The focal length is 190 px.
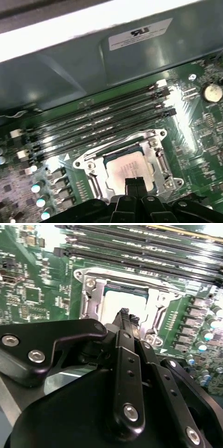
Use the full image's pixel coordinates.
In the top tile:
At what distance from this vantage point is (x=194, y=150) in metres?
0.193

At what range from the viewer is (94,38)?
0.251 feet

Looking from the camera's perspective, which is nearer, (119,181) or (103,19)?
(103,19)

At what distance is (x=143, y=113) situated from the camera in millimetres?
192

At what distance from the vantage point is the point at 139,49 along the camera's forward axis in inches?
4.24

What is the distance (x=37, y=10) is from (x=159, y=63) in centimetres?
13.0

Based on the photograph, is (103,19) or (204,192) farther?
(204,192)

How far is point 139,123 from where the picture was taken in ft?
0.630

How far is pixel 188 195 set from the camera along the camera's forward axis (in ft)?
0.620

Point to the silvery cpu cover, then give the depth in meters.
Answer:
(159, 160), 0.186 meters

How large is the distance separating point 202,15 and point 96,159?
152mm

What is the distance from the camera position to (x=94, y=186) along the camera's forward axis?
0.615 ft

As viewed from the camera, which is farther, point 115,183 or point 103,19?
point 115,183

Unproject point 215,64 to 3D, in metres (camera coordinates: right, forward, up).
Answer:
(0.116, 0.196, 0.052)

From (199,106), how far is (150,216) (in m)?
0.142

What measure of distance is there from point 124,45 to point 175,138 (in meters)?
0.132

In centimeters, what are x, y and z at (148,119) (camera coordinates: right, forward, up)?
(3.8, 19.2, -0.9)

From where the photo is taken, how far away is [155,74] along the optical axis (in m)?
0.196
